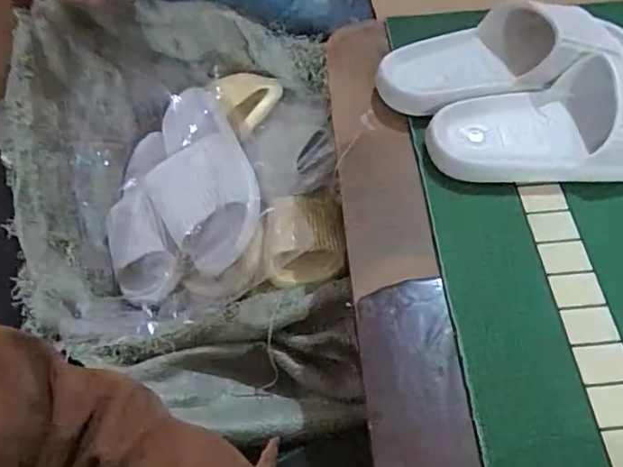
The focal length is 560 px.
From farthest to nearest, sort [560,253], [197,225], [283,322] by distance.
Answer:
[197,225] → [283,322] → [560,253]

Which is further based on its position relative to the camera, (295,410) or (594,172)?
(295,410)

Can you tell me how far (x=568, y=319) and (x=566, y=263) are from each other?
5.3 cm

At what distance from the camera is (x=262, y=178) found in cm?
65.2

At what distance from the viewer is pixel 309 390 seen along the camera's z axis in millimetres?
581

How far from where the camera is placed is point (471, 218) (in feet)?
1.567

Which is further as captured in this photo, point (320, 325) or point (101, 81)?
point (101, 81)

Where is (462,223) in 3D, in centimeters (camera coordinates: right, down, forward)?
(13.1, -0.9, 47.4)

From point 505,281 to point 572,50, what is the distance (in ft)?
0.770

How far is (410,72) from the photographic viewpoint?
0.539 meters

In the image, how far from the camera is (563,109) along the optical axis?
509 mm

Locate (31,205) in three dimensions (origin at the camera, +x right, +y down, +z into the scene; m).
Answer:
(-0.339, -0.034, 0.697)

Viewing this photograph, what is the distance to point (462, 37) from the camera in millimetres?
572

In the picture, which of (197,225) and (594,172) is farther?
(197,225)

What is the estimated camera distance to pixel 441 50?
0.562 m

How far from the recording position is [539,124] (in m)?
0.507

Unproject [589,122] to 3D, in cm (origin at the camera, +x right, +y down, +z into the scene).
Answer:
(24.9, -10.0, 48.5)

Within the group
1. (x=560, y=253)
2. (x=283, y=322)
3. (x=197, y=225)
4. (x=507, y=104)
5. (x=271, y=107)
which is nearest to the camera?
(x=560, y=253)

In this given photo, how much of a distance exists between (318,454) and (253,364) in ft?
0.372

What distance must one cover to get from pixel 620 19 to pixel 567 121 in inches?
8.91

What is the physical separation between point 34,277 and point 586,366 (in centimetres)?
58.9

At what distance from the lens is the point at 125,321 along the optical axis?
60.6 cm

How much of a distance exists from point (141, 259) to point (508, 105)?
0.445m
